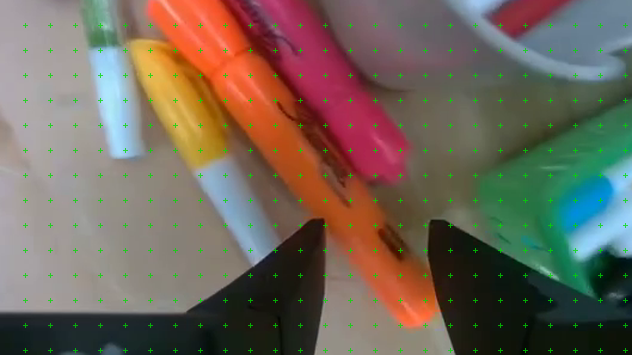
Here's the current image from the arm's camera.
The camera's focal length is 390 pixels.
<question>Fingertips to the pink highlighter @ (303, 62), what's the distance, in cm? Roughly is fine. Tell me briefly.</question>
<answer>I estimate 5 centimeters.</answer>
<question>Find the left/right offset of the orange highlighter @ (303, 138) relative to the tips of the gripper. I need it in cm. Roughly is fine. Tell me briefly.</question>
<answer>It's 2 centimeters left.</answer>
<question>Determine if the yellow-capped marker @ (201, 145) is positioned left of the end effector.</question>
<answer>yes</answer>
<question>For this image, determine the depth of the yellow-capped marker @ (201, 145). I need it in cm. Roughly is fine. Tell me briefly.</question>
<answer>It's roughly 10 centimeters from the lens.</answer>
